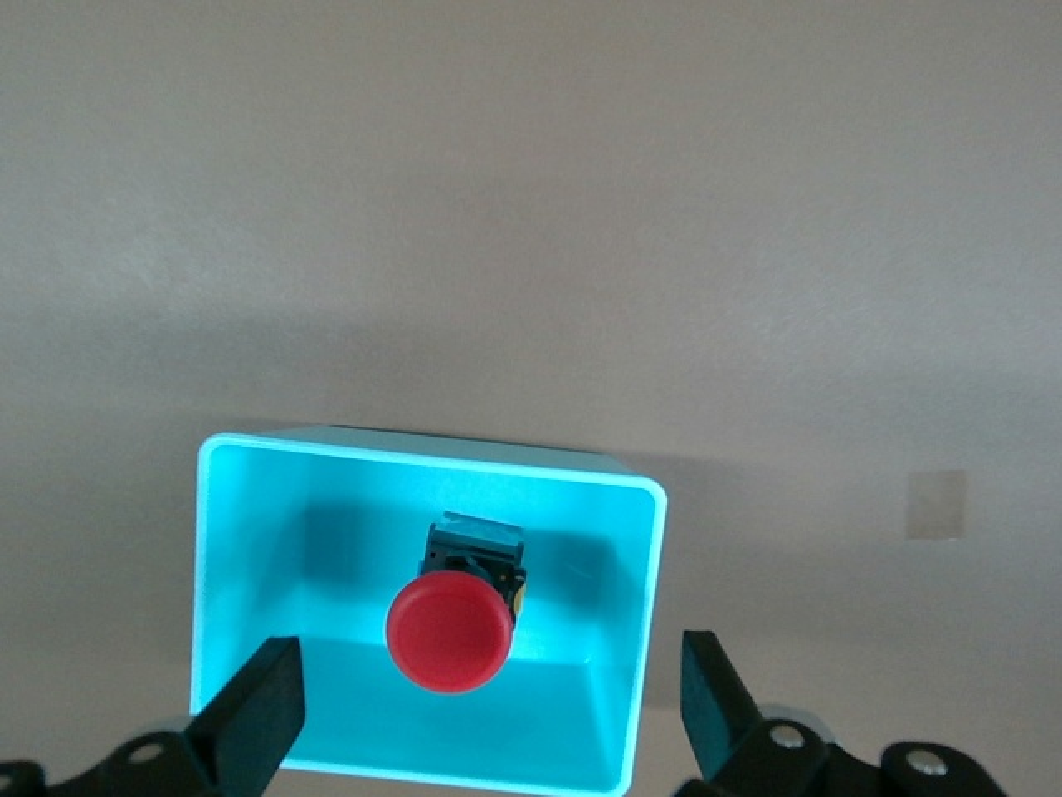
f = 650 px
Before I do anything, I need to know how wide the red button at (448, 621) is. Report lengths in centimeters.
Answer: About 3.7 centimeters.
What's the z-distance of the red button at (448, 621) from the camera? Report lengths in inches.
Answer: Roughly 7.4 inches from the viewpoint.
